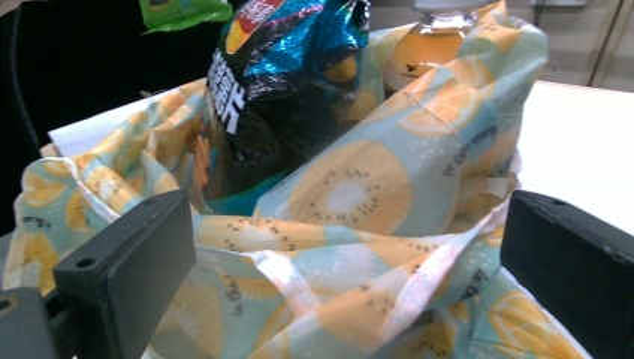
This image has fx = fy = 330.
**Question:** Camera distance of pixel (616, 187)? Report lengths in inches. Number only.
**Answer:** 10.0

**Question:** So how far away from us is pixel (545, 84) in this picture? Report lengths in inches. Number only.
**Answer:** 16.6

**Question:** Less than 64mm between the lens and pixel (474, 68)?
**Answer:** No

